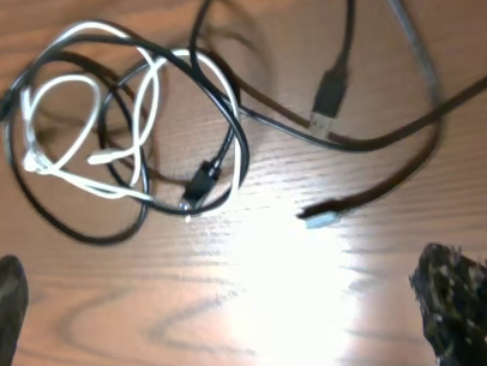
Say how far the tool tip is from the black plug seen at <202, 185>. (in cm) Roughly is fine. The gap from the gripper tips to the black plug seen at <202, 185> is around 17 centimeters.
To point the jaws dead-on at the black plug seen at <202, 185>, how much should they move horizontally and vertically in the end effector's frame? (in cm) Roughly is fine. Aligning the claw with the black plug seen at <202, 185> in the gripper frame takes 1 centimeter left and 6 centimeters down.
